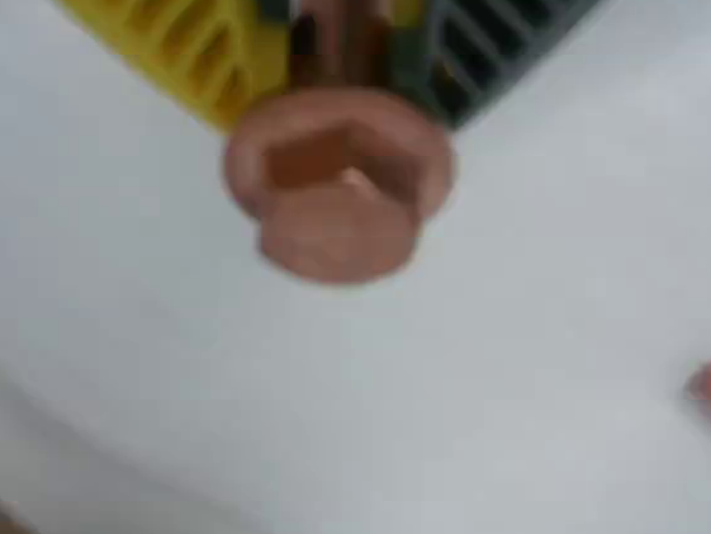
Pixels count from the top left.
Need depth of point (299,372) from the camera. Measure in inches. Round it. 11 inches.
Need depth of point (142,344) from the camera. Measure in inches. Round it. 11 inches.
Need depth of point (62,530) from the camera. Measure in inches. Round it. 10 inches.
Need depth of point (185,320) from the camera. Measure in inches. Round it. 11 inches.
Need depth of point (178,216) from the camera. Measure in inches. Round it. 11 inches.
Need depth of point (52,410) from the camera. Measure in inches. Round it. 10 inches.
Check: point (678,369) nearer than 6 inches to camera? No.
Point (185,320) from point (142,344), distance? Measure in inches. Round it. 1 inch.
